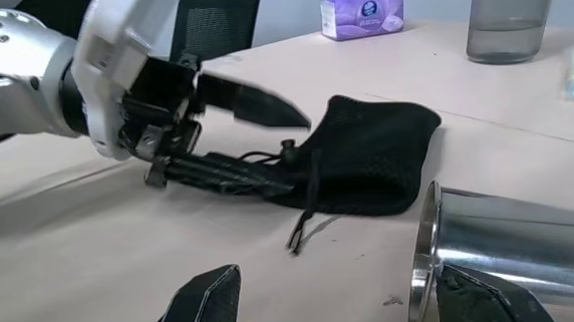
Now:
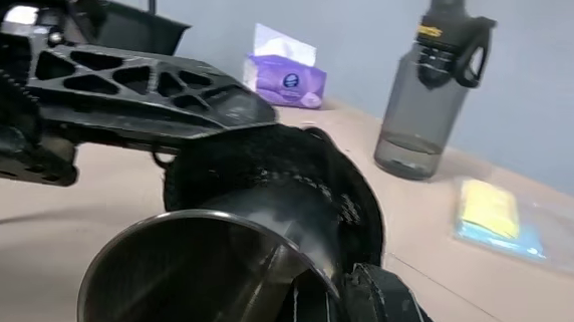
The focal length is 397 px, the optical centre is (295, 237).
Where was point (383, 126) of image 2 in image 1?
[472, 18]
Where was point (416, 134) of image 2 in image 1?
[510, 13]
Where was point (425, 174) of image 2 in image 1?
[528, 53]
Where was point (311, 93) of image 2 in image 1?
[391, 16]
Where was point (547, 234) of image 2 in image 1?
out of view
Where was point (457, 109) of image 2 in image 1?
out of view
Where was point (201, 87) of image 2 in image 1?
moved
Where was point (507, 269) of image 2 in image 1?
out of view
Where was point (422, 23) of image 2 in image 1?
out of view
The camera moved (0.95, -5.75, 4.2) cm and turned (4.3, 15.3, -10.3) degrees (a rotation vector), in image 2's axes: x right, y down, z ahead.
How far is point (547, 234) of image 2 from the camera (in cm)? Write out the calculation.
Same point in image 1: out of view, so can't triangulate
Depth ≈ 38.7 cm
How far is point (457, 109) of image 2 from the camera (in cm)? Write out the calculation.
Same point in image 1: out of view, so can't triangulate
Depth ≈ 43.2 cm
